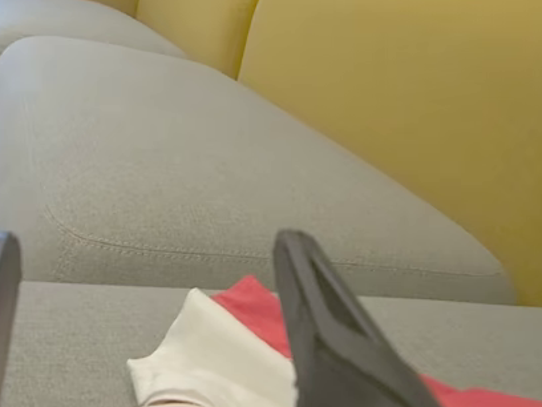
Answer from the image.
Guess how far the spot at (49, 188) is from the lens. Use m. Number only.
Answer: 0.635
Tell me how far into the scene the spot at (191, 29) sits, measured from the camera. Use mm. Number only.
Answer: 1979
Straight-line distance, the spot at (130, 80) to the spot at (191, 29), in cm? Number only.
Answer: 94.1
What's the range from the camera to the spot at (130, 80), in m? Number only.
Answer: 1.094
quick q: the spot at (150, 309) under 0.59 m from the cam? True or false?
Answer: true
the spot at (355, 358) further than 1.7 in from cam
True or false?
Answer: true
